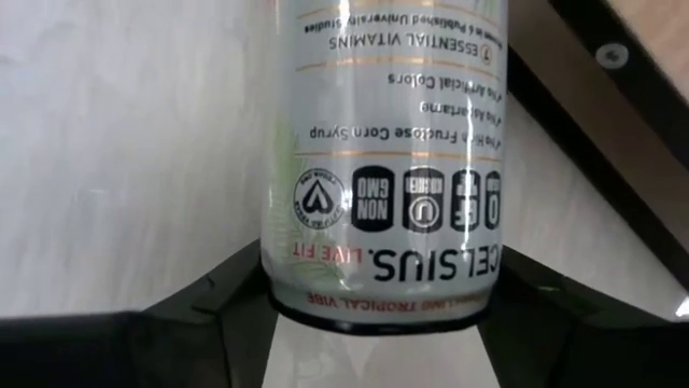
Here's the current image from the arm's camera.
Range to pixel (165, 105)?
11.6 centimeters
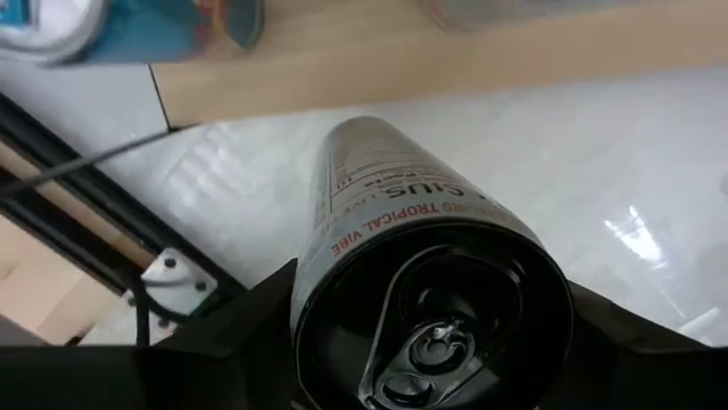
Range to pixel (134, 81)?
25.3 centimeters
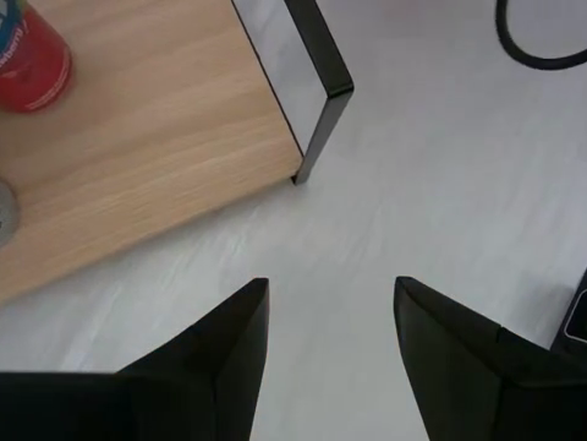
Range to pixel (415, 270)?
32.3 centimeters
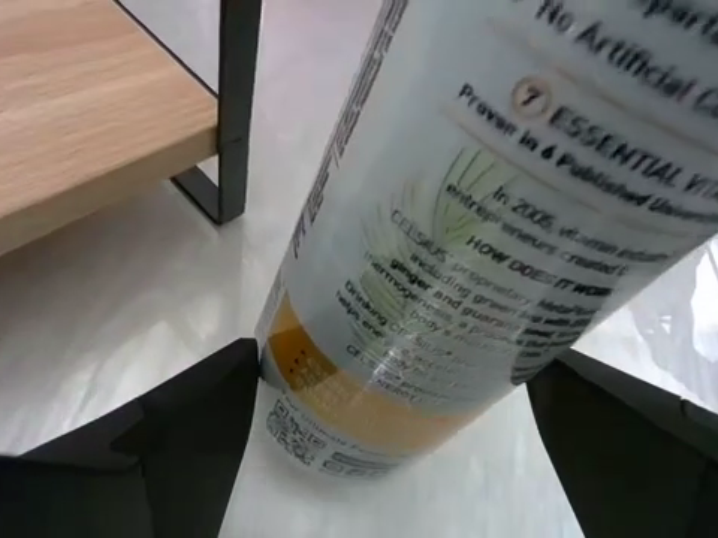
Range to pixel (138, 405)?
7.1 centimeters
